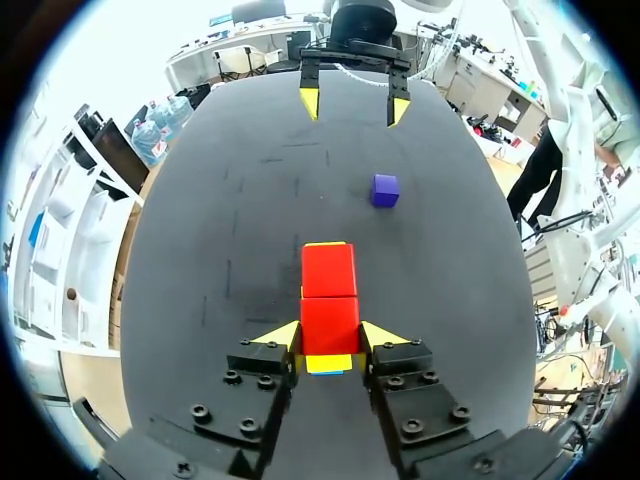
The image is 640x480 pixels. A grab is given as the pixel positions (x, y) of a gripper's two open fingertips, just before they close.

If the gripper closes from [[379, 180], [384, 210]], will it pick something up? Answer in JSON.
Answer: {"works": true}

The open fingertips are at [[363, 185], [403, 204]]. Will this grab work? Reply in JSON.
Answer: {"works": true}

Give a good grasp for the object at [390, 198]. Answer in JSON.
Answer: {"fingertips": [[363, 193], [400, 196]]}

